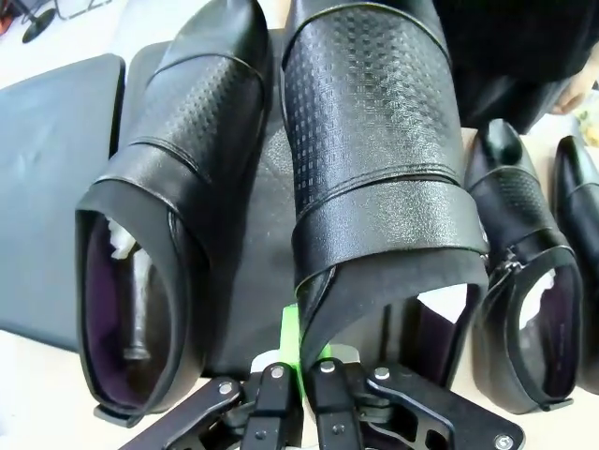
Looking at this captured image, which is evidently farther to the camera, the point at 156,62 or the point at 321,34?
the point at 156,62

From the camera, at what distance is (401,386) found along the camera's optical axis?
92 mm

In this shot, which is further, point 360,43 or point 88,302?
point 88,302

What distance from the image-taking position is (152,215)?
0.431 ft

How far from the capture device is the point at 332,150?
0.389 feet

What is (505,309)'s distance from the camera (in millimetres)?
211

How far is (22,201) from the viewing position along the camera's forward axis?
0.234m

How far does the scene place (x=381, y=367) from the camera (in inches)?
4.00

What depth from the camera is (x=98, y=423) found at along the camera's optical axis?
27.8 centimetres

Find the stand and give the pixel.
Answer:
[56,187]

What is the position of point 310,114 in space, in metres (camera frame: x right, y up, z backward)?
(0.004, 0.045, -0.127)

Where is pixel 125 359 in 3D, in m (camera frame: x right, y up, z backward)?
(-0.106, -0.078, -0.178)

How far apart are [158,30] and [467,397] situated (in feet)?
6.400

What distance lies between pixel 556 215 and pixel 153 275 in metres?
0.369

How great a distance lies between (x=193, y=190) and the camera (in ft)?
0.487

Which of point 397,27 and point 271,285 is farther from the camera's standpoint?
point 271,285

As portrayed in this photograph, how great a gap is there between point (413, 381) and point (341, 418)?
0.028 metres

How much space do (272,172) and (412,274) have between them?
0.141m
